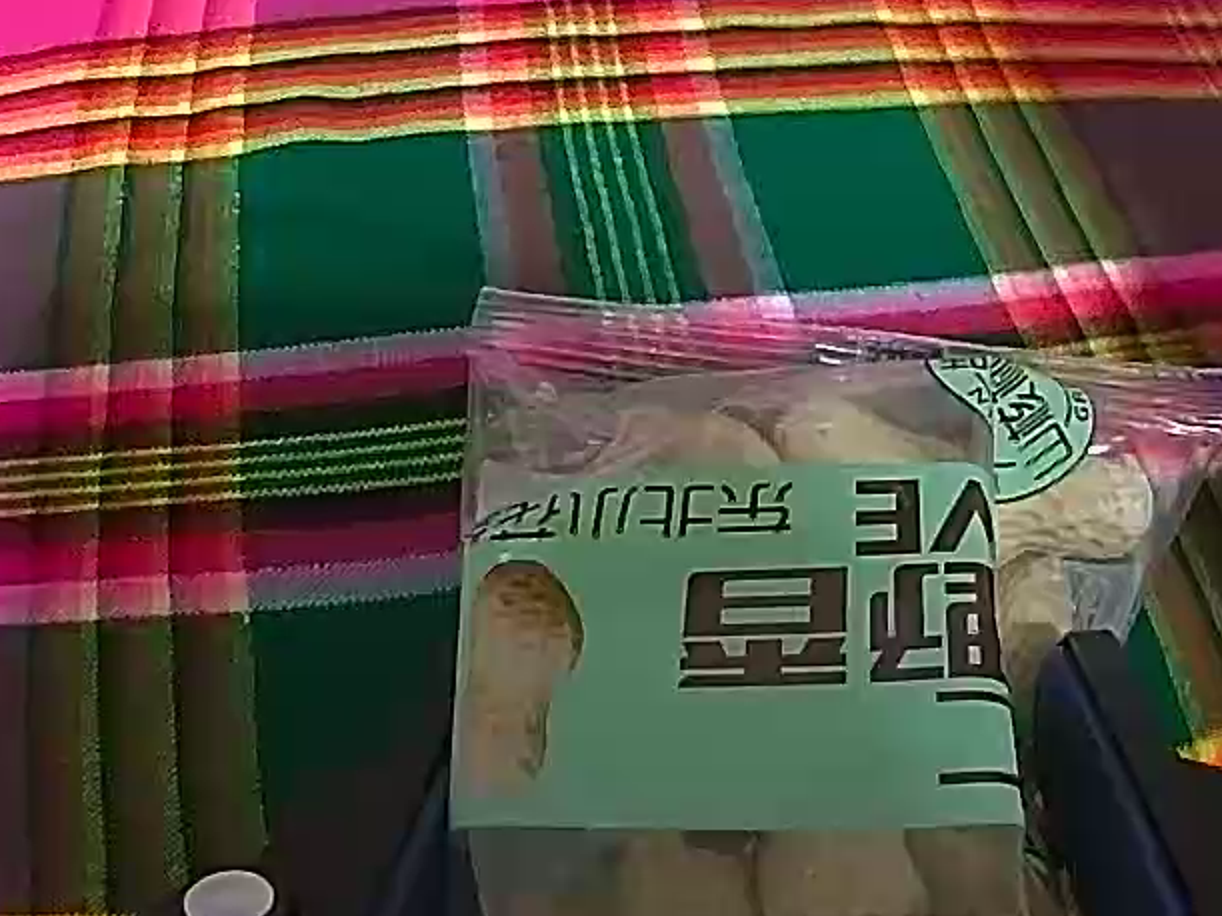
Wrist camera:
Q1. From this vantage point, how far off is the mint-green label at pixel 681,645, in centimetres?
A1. 9.4

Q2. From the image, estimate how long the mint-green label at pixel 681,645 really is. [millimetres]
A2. 43

